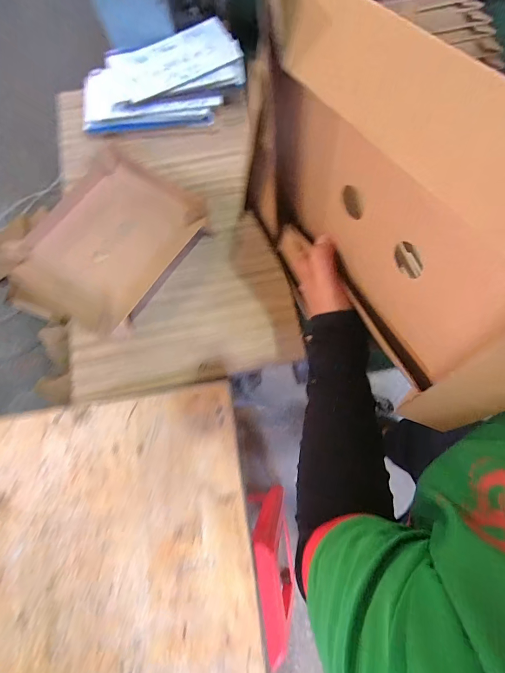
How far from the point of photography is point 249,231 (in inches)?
25.25

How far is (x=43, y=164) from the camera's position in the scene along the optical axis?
1878 millimetres

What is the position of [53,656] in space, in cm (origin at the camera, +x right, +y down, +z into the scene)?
(-29.2, 46.9, 49.7)

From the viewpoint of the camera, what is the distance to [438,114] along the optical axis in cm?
15.6

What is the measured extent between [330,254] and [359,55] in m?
0.163

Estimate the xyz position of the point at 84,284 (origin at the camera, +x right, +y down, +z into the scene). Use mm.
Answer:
(-324, -100, 644)

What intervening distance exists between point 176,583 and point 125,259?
556mm

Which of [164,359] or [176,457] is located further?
[164,359]

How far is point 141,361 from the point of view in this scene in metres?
0.593

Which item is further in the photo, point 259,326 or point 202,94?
point 202,94

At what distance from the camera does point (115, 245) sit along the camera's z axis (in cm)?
64.1

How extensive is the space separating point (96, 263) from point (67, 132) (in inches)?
12.87

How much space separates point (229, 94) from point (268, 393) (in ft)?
3.153

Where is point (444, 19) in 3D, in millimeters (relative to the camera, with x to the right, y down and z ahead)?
(439, -724, 721)

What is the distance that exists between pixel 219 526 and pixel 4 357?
4.516ft

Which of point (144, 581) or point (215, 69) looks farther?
point (215, 69)

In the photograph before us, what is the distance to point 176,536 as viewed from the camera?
50.6 centimetres

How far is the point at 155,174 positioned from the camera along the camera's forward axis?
67.7 centimetres

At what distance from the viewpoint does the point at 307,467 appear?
381 millimetres

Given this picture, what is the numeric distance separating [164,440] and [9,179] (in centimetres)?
205.4

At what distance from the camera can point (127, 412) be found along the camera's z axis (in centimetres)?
56.0

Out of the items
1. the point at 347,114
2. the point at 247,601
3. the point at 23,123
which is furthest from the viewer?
the point at 23,123

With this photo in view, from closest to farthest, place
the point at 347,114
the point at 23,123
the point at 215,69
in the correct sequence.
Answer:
the point at 347,114 → the point at 215,69 → the point at 23,123
